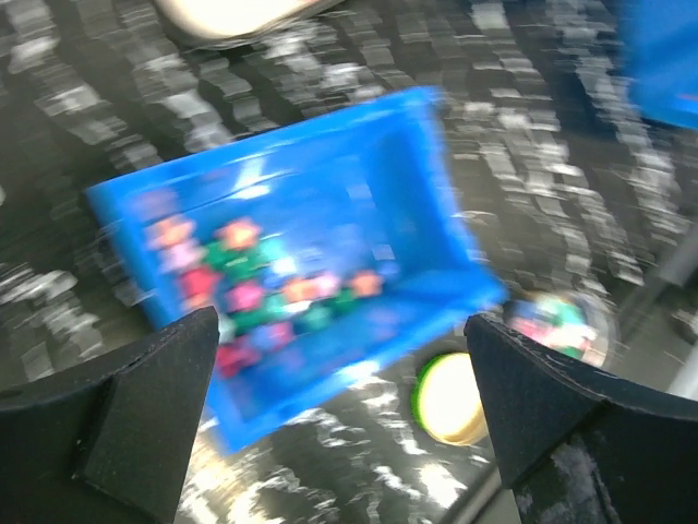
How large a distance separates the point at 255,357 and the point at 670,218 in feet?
1.818

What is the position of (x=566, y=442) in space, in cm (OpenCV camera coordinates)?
(4.3, 3.5, 8.3)

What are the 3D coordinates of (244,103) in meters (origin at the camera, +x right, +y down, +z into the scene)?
(-0.085, -0.130, 0.339)

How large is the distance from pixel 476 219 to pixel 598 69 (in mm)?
263

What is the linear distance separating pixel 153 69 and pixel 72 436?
1.035ft

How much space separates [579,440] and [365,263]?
299 millimetres

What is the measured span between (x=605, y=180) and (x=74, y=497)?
0.572 metres

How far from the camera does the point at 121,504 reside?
86 mm

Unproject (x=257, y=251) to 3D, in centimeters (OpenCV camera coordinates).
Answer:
(-7.2, -1.1, 33.0)

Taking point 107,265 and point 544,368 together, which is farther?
point 107,265

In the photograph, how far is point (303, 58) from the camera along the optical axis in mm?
358

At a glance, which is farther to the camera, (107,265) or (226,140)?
(226,140)

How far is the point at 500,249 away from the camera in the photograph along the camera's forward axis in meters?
0.437

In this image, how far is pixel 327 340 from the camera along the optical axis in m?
0.310

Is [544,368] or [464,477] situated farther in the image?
[464,477]

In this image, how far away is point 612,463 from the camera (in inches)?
2.72

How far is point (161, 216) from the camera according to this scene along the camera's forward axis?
0.299m

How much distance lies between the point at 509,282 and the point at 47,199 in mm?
408

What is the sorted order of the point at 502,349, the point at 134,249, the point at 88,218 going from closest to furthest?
the point at 502,349, the point at 134,249, the point at 88,218

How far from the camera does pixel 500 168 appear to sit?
0.439 m

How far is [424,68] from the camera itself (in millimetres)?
405

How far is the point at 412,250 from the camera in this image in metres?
0.393

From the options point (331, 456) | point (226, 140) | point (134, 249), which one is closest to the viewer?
point (134, 249)
